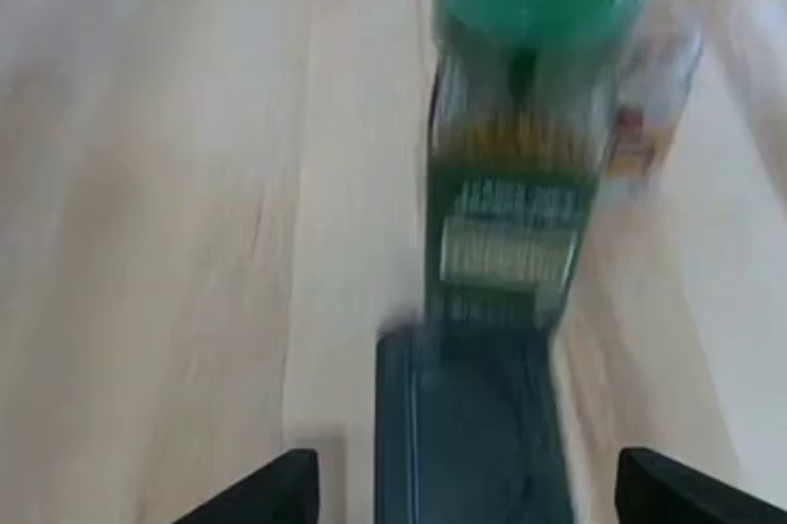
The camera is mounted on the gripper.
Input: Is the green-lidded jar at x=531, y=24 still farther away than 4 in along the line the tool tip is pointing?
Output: no
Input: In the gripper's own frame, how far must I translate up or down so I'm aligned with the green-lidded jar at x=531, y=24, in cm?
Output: up 7.1
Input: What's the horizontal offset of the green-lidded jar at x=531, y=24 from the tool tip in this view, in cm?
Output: right 1.3
